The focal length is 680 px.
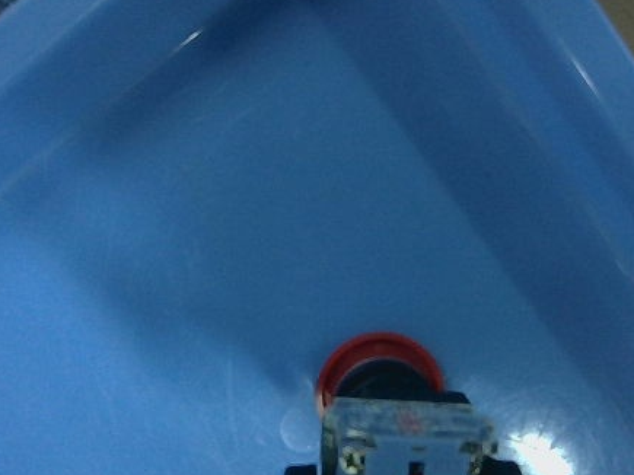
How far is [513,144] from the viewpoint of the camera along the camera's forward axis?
0.626 ft

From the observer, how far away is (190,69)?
19.2cm

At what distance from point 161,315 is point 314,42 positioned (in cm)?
9.1

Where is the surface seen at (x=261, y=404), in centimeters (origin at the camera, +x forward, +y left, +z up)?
(20.7, 1.7, -5.1)

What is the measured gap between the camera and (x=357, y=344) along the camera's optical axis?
0.658 ft

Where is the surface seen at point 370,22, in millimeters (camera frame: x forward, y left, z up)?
(189, -15, 59)

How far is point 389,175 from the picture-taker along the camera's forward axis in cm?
19.4

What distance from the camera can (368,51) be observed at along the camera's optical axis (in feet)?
0.622

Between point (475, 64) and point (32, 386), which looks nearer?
point (475, 64)

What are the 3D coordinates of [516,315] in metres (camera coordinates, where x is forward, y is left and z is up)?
(0.198, -0.059, -0.023)

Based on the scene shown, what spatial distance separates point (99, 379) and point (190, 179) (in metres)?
0.068

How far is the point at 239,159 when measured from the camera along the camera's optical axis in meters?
0.195

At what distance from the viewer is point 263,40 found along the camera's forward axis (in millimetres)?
190

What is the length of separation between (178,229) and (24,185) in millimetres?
46

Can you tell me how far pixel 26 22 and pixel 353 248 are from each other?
103 mm

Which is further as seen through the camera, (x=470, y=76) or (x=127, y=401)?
(x=127, y=401)

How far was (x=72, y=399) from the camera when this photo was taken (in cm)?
20.9

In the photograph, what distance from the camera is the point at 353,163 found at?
0.194 meters

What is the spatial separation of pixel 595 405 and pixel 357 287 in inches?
3.19

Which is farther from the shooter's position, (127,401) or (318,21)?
(127,401)

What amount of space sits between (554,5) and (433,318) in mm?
91
